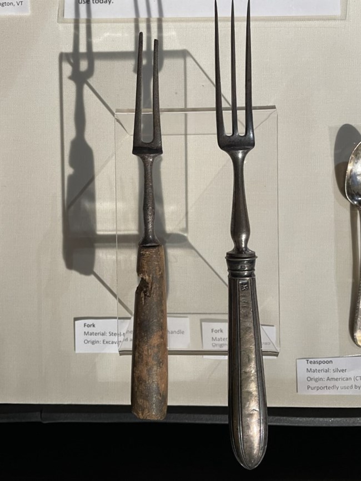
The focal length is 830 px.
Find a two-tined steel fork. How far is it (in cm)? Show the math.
Location: (150, 273)
Edge pixels: (142, 35), (150, 418)
Apparent size = √((150 - 142)² + (418 - 35)²) = 383 px
Physical size ≈ 17.2 cm
Depth = focal length · physical size / apparent size = 830 · 17.2 / 383 = 37.3 cm
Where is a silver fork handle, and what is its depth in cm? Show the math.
Location: (246, 366)
Edge pixels: (241, 259), (251, 467)
Apparent size = √((251 - 241)² + (467 - 259)²) = 208 px
Physical size ≈ 9.2 cm
Depth = focal length · physical size / apparent size = 830 · 9.2 / 208 = 36.7 cm
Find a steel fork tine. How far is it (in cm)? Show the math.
Location: (139, 95)
Edge pixels: (133, 152), (141, 31)
Apparent size = √((141 - 133)² + (152 - 31)²) = 121 px
Physical size ≈ 5.6 cm
Depth = focal length · physical size / apparent size = 830 · 5.6 / 121 = 38.4 cm
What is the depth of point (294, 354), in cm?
42.9
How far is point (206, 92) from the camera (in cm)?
42.1
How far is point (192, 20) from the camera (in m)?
0.420
